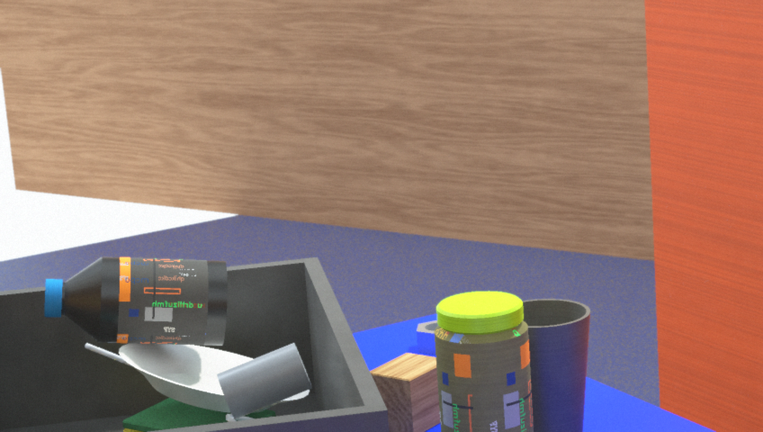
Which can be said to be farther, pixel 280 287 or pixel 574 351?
pixel 280 287

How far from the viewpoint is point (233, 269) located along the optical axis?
4.962 feet

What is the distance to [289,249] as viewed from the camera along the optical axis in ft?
18.846

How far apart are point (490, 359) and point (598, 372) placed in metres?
3.127

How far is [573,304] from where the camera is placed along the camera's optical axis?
139.3 cm

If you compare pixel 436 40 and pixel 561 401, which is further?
pixel 436 40

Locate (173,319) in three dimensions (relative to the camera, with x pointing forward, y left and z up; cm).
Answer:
(140.1, 16.3, -8.1)

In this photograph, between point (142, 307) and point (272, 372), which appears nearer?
point (272, 372)

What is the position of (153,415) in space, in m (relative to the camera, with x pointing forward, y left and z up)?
(1.400, 0.178, -0.156)

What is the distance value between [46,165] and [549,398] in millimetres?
5641

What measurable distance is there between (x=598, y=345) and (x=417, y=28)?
146.4 cm

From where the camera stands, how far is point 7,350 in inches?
58.96

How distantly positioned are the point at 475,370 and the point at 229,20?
4.895 meters

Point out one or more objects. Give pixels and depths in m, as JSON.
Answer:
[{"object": "bottle", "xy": [145, 301], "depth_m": 1.395}, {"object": "cylinder", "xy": [264, 381], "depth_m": 1.294}]

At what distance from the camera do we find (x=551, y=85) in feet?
17.639

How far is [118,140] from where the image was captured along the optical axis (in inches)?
257.68

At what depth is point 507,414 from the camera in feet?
4.255

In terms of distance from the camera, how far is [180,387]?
133.5 centimetres
